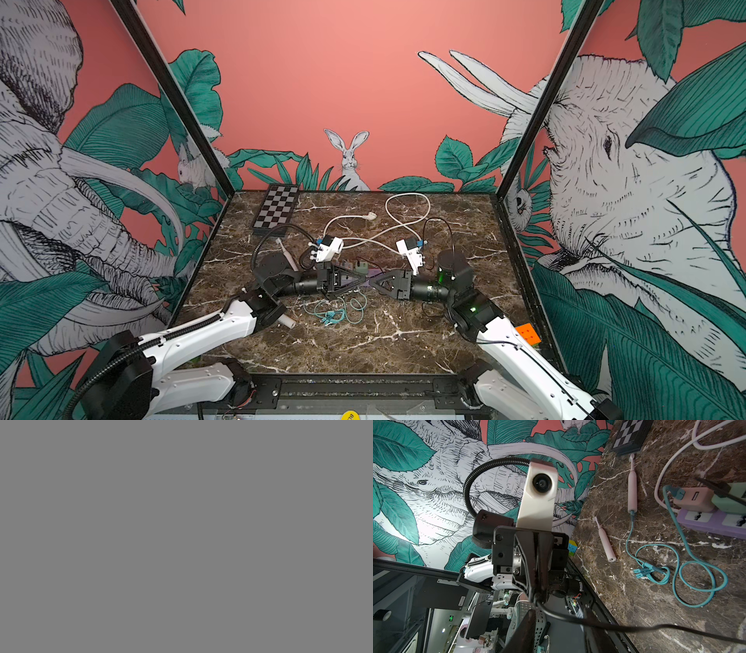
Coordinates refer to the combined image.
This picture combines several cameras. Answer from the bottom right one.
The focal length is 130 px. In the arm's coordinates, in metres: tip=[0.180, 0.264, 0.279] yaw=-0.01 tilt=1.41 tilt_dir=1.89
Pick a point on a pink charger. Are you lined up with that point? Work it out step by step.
Pink charger: at (693, 499)
Where the gripper would land, going straight down: (727, 642)
Offset right in the picture ~ 0.092 m (measured in the arm's xy plane; from this camera angle, the point appears left of the landing spot)
Offset up in the picture ~ 0.155 m
Picture right, in the arm's axes = (cos(yaw), sin(yaw)) = (cos(-0.01), sin(-0.01)) = (1.000, -0.010)
Picture up, in the arm's axes = (-sin(yaw), cos(yaw)) = (0.010, 1.000)
Move = offset right * picture right + offset up * picture up = 0.092 * (1.000, -0.010) + 0.155 * (0.010, 1.000) = (0.094, 0.154) m
Goal = tip + move = (0.180, 0.264) + (0.094, 0.154) = (0.274, 0.418) m
Distance to move = sqrt(0.094**2 + 0.154**2) = 0.180 m
Lined up (within 0.02 m)? 0.180 >= 0.02, so no
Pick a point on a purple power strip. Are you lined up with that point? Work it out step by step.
Purple power strip: at (712, 523)
Where the gripper would land, going straight down: (727, 642)
Offset right in the picture ~ 0.084 m (measured in the arm's xy plane; from this camera angle, the point appears left of the landing spot)
Offset up in the picture ~ 0.135 m
Picture right, in the arm's axes = (cos(yaw), sin(yaw)) = (cos(-0.01), sin(-0.01)) = (1.000, -0.010)
Picture up, in the arm's axes = (-sin(yaw), cos(yaw)) = (0.010, 1.000)
Move = offset right * picture right + offset up * picture up = 0.084 * (1.000, -0.010) + 0.135 * (0.010, 1.000) = (0.085, 0.134) m
Goal = tip + move = (0.180, 0.264) + (0.085, 0.134) = (0.265, 0.398) m
Distance to move = sqrt(0.085**2 + 0.134**2) = 0.159 m
Lined up (within 0.02 m)? 0.159 >= 0.02, so no
